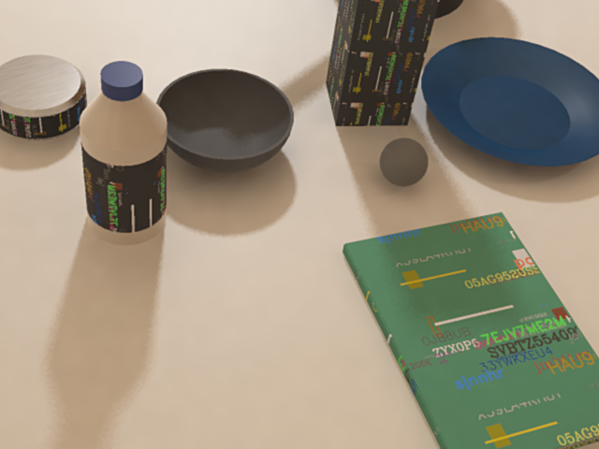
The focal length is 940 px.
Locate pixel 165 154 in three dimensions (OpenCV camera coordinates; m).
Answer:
(-0.103, -0.053, 0.722)

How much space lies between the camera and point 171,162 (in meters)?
0.829

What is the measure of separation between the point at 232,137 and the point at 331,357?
0.815 feet

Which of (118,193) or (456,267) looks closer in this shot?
(118,193)

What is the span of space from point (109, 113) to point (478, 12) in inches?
20.50

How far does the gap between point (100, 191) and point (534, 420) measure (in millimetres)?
364

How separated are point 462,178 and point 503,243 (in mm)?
90

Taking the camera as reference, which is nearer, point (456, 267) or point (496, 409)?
point (496, 409)

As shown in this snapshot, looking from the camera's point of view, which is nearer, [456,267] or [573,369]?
[573,369]

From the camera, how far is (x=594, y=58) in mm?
1008

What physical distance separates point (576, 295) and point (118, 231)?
376 millimetres

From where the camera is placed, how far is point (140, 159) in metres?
0.695

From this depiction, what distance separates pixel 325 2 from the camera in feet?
3.362

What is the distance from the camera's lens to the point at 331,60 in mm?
896

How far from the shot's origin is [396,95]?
86.7 centimetres

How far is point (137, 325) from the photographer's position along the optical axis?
70.6cm

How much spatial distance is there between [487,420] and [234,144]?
337 mm

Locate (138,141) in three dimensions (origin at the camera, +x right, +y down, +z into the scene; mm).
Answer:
(-118, -60, 685)

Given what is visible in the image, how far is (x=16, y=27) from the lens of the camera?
93.6 cm

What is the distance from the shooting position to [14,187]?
31.04 inches

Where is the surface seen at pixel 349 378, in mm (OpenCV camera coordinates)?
(37, 114, 694)
